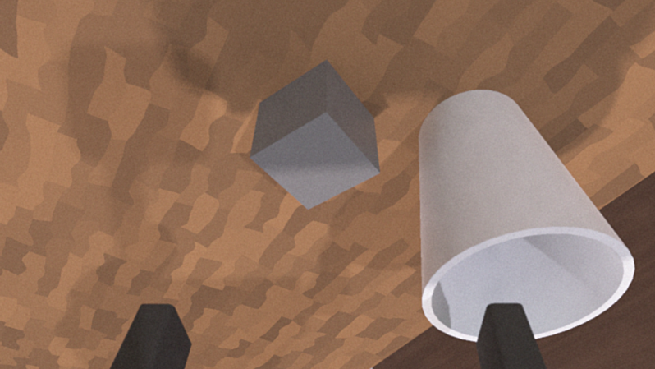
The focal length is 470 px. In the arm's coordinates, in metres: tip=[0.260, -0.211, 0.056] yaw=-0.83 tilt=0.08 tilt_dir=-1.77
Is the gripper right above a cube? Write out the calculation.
Cube: at (315, 137)
Going straight down, the gripper lands at: (330, 175)
Offset right in the image ≈ -0.004 m
Offset up in the image ≈ 0.019 m
Image right, in the arm's axes = (cos(yaw), sin(yaw)) = (cos(-0.83), sin(-0.83)) = (0.675, -0.738)
Image up, in the arm's axes = (-sin(yaw), cos(yaw)) = (0.738, 0.675)
Move = offset right × image right + offset up × image up = -0.004 × (0.675, -0.738) + 0.019 × (0.738, 0.675) = (0.011, 0.016) m
New position = tip + move = (0.260, -0.211) + (0.011, 0.016) = (0.271, -0.195) m
Length of the move = √(0.011² + 0.016²) = 0.019 m
Lined up (within 0.02 m)? 0.019 < 0.02, so yes
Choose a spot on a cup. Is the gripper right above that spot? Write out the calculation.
Cup: at (500, 200)
Going straight down, the gripper lands at: (330, 175)
Offset right in the image ≈ 0.054 m
Offset up in the image ≈ 0.020 m, ignoring height (the point only appears below the landing spot because of the viewpoint)
Image right, in the arm's axes = (cos(yaw), sin(yaw)) = (cos(-0.83), sin(-0.83)) = (0.675, -0.738)
Image up, in the arm's axes = (-sin(yaw), cos(yaw)) = (0.738, 0.675)
Move = offset right × image right + offset up × image up = 0.054 × (0.675, -0.738) + 0.020 × (0.738, 0.675) = (0.051, -0.026) m
New position = tip + move = (0.260, -0.211) + (0.051, -0.026) = (0.311, -0.237) m
Length of the move = √(0.051² + (-0.026)²) = 0.057 m
Lined up (within 0.02 m)? 0.057 ≥ 0.02, so no
